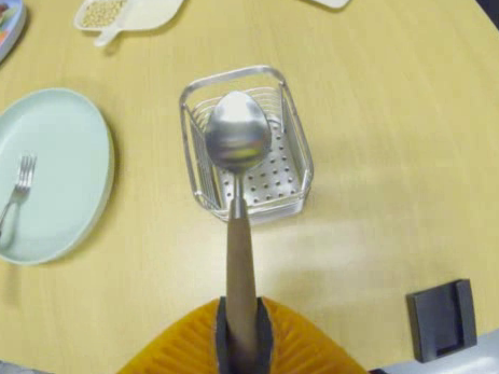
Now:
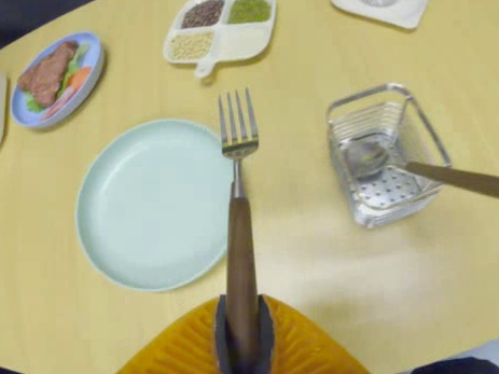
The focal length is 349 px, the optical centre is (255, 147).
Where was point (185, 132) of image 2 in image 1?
[71, 102]
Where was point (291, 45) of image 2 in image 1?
[202, 18]
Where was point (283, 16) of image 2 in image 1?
out of view
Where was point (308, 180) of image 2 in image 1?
[183, 165]
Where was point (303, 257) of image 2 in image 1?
[165, 248]
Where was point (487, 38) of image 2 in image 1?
[426, 26]
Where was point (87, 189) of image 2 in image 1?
out of view
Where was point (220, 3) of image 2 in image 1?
out of view
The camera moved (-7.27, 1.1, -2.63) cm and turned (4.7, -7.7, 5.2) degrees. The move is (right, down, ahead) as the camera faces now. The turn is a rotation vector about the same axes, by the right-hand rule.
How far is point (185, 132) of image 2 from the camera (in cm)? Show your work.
Same point in image 1: (71, 102)
Lens distortion: too large to triangulate
Depth ≈ 38.1 cm
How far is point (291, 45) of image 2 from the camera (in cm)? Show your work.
Same point in image 1: (202, 18)
Lens distortion: too large to triangulate
Depth ≈ 43.8 cm
